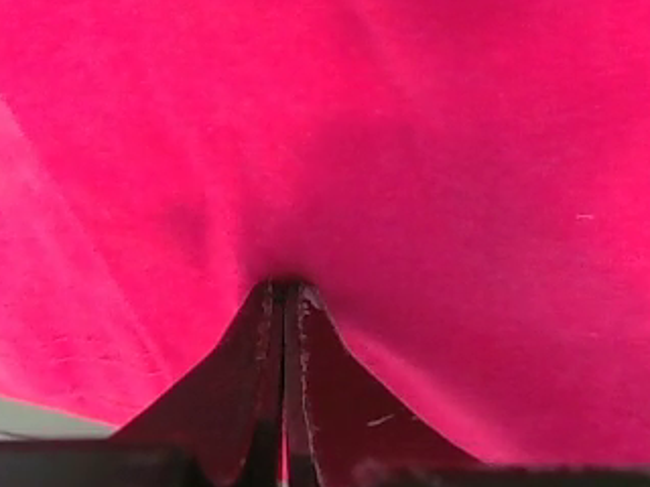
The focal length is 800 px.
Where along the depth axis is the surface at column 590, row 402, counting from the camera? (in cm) Seen from the camera, the surface at column 590, row 402 lies at a depth of 13.0 cm.
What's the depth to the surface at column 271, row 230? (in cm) The surface at column 271, row 230 is at a depth of 12.9 cm.
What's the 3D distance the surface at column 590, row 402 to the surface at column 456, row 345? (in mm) The direct distance between the surface at column 590, row 402 and the surface at column 456, row 345 works out to 23 mm.
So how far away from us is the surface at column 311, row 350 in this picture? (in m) The surface at column 311, row 350 has a depth from the camera of 0.110 m.
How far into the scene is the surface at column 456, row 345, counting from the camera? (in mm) Along the camera's viewing axis, the surface at column 456, row 345 is 130 mm out.
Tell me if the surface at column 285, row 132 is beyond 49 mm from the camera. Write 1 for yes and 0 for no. 1
